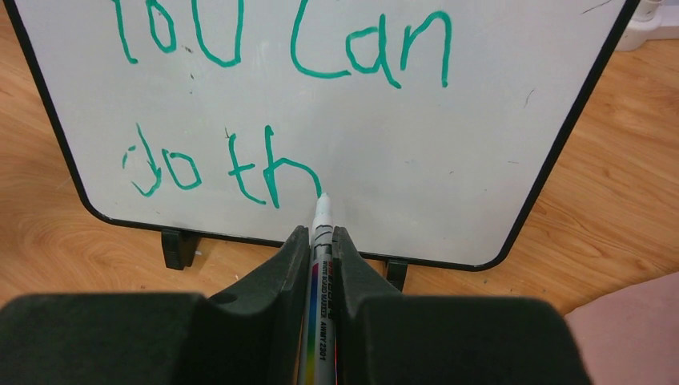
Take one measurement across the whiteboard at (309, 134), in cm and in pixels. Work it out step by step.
Real size ~ 32.5 cm
Endpoints: (57, 134), (567, 134)
Size in pixels = 567 - 57 = 510 px
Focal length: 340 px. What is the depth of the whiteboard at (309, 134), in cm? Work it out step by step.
Depth = focal length * real size / size in pixels = 340 * 32.5 / 510 = 21.7 cm
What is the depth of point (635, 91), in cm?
34.9
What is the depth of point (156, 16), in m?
0.184
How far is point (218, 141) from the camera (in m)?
0.223
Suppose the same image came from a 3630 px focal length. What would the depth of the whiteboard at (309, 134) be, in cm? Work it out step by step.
Depth = focal length * real size / size in pixels = 3630 * 32.5 / 510 = 231.3 cm
